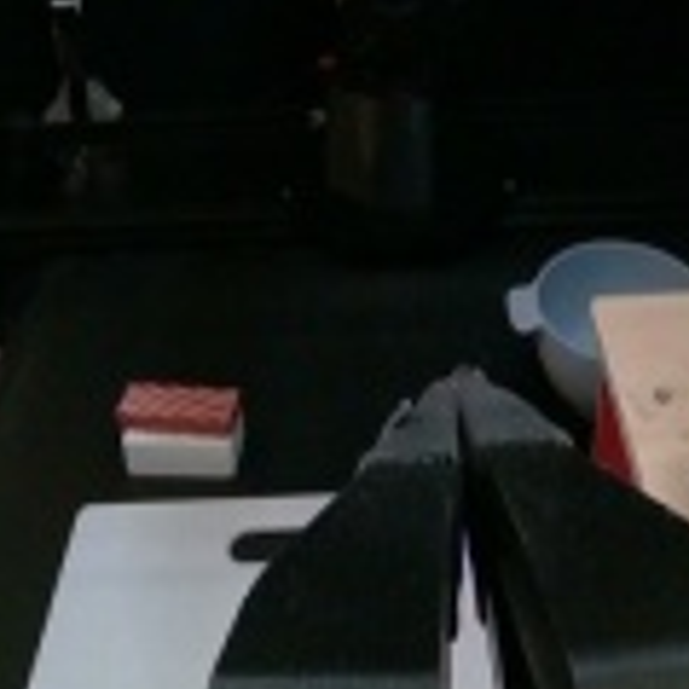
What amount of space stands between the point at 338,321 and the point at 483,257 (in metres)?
0.141

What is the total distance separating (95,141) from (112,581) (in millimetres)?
461

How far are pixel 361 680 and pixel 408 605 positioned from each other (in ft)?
0.033

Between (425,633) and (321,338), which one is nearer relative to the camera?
(425,633)

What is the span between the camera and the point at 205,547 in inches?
21.67

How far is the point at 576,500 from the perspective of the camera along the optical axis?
98 millimetres

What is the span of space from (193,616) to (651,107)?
618 millimetres

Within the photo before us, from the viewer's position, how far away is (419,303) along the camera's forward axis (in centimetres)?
72.0

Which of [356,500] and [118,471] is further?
[118,471]

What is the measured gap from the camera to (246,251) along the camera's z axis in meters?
0.790

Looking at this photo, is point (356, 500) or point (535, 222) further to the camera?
point (535, 222)

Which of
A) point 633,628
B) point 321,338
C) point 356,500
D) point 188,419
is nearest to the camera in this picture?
point 633,628

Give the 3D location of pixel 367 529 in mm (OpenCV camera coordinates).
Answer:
(3, 15, 97)

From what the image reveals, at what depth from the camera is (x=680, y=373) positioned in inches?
17.57

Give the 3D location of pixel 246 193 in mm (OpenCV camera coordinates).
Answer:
(-88, -103, 835)

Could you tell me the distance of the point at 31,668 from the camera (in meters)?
0.497

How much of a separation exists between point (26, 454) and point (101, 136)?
353 millimetres

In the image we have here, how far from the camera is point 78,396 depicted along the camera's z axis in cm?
65.9

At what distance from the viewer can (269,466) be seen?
0.597 meters

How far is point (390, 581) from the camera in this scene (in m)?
0.088

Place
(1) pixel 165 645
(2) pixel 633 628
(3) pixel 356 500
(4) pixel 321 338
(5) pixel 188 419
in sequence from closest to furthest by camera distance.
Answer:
(2) pixel 633 628, (3) pixel 356 500, (1) pixel 165 645, (5) pixel 188 419, (4) pixel 321 338

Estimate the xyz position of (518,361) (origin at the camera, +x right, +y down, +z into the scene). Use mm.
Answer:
(129, 9, 660)
